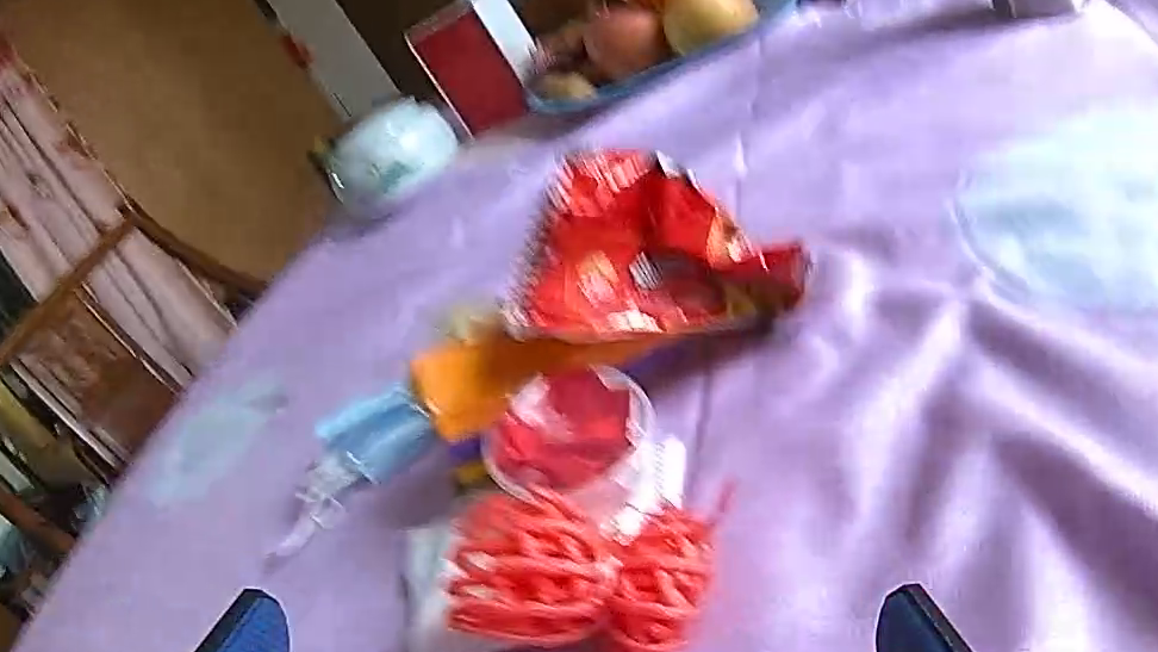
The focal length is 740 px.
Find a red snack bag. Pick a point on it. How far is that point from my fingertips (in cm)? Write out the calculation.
Where the fingertips would meet: at (593, 592), depth ≈ 12.9 cm
Red snack bag: at (630, 253), depth ≈ 25.2 cm
Forward = object depth - fingertip depth = 25.2 - 12.9 = 12.3 cm
Right of the fingertips ≈ 1.4 cm
Down from the fingertips ≈ -8.4 cm
Total distance = sqrt(forward^2 + right^2 + down^2) = sqrt(12.3^2 + 1.4^2 + (-8.4)^2) = 15.0 cm
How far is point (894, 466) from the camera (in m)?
0.20
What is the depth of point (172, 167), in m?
1.99
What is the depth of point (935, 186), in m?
0.28
